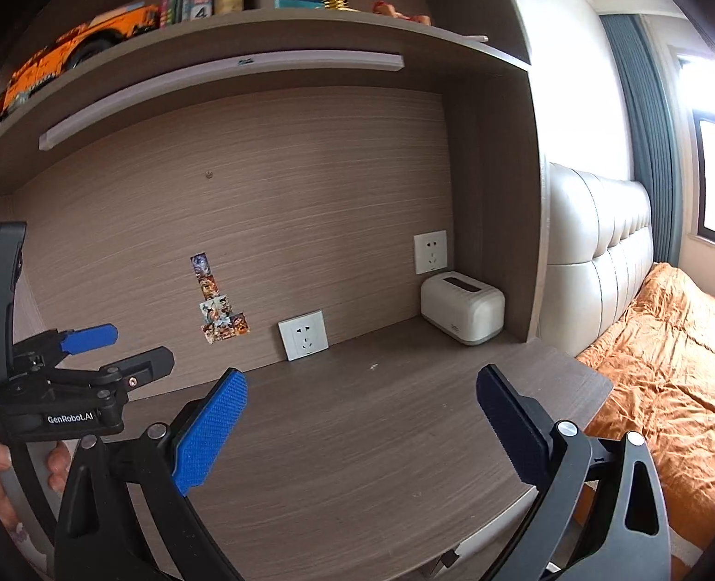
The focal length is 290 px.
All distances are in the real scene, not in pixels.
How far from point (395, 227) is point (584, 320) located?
621 millimetres

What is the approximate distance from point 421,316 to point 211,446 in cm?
58.9

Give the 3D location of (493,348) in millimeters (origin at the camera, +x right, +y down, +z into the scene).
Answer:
(255, 108, 484)

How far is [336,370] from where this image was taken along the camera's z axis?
1.619ft

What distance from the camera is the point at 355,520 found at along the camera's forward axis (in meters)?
0.232

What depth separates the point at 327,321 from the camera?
0.550 meters

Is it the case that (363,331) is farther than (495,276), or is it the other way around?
(363,331)

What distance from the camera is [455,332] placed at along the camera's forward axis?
51.7cm

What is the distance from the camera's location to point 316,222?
48.1 cm

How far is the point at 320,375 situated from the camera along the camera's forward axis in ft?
1.598

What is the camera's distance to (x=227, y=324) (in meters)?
0.470

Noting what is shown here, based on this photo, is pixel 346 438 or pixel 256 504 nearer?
pixel 256 504

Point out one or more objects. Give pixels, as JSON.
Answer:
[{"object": "orange bed", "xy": [663, 382]}]

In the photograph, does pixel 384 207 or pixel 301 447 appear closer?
pixel 301 447

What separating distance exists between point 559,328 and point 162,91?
927mm

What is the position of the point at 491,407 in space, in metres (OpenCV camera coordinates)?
(0.050, 0.043, 0.091)

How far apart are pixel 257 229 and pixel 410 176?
0.306 meters

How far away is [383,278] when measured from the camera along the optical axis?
1.871 feet
